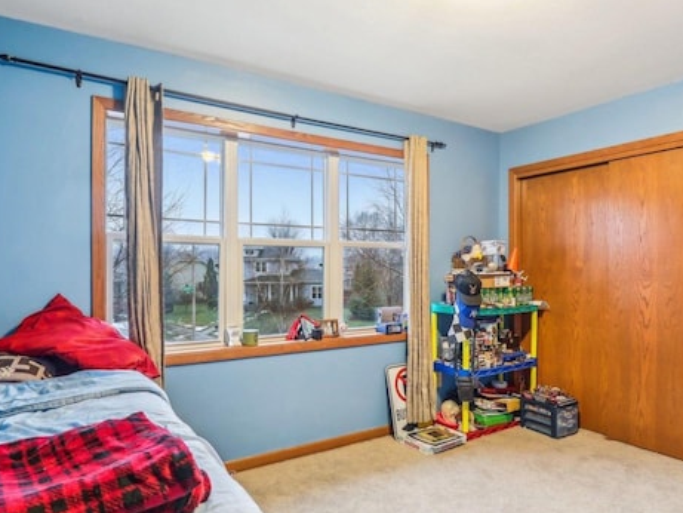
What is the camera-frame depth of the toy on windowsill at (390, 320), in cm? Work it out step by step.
Edges: (375, 319), (405, 319)
Actual size parallel to the image plane ≈ 23.7 cm
Size in the image = 405 - 375 = 30 px
Focal length ≈ 450 px
Distance from the camera = focal length · actual size / size in the image = 450 · 23.7 / 30 = 355.5 cm
